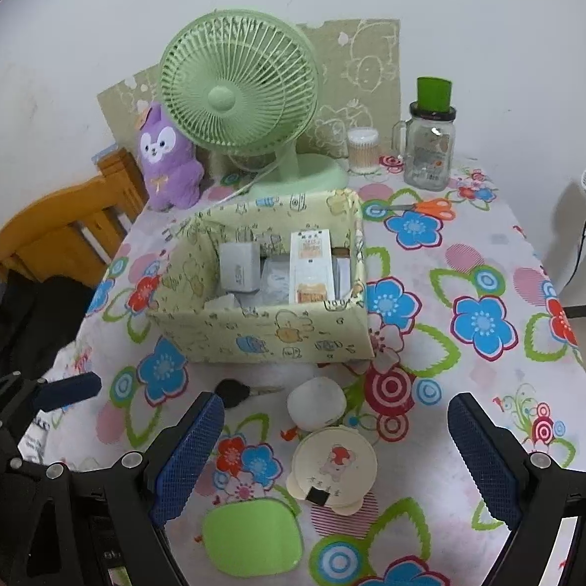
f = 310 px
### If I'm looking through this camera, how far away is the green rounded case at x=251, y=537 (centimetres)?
20.9

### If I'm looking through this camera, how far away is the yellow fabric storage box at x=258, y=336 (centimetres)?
25.7

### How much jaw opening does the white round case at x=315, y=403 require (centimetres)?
5.3

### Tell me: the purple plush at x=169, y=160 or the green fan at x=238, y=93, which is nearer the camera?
green fan

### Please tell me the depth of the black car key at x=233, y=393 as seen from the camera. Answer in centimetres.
29.5

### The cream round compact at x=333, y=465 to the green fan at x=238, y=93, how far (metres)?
0.394

